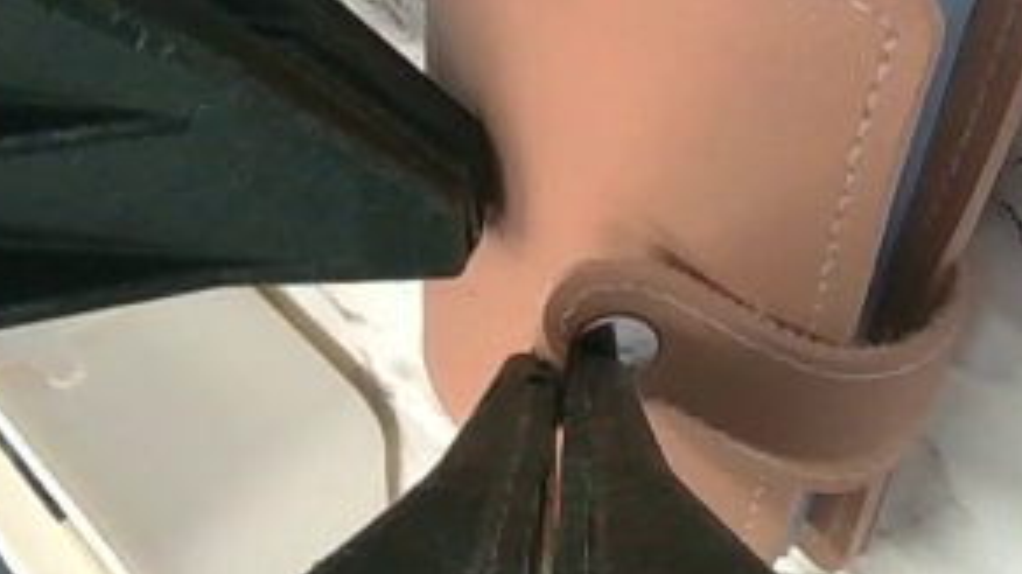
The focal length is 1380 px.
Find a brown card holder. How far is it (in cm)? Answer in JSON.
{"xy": [694, 71], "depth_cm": 12.9}
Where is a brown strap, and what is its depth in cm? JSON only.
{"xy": [817, 411], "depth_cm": 14.1}
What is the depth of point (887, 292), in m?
0.144
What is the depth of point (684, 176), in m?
0.137
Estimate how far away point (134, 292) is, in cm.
15.6
